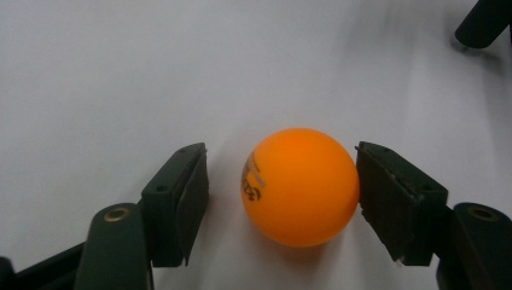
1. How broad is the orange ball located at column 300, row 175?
Probably around 3.3 cm.
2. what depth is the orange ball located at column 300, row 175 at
Maybe 6.8 cm.
